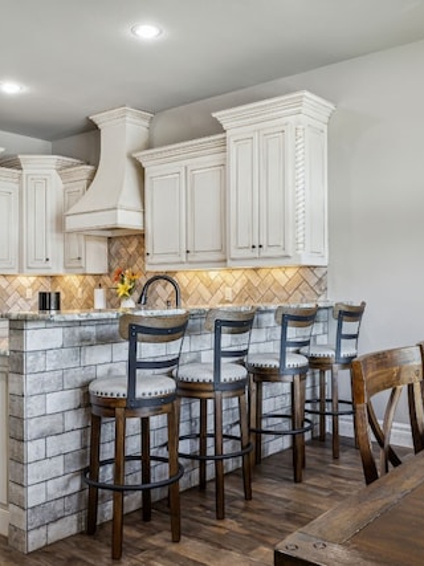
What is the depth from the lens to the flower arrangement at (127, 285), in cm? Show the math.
Edge pixels: (123, 268), (123, 299)
Real size across the line of sight: about 23.5 cm
Size in the image = 299 - 268 = 31 px
Focal length: about 570 px
Distance from the camera = focal length * real size / size in the image = 570 * 23.5 / 31 = 432.1 cm
